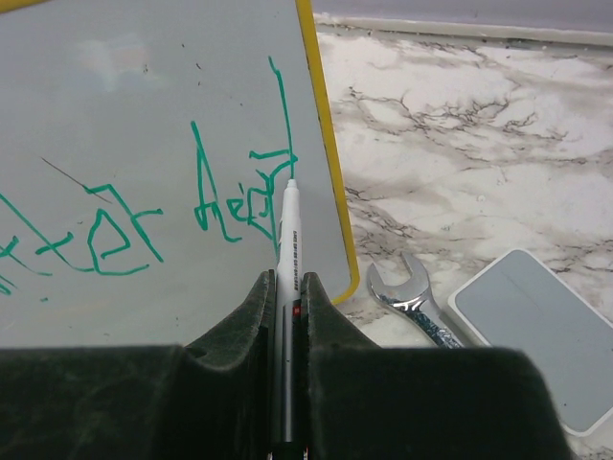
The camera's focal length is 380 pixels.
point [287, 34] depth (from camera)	144 mm
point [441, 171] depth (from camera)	318 mm
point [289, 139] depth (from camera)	171 mm
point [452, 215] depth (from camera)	298 mm
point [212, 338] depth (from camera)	86 mm
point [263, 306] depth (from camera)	108 mm
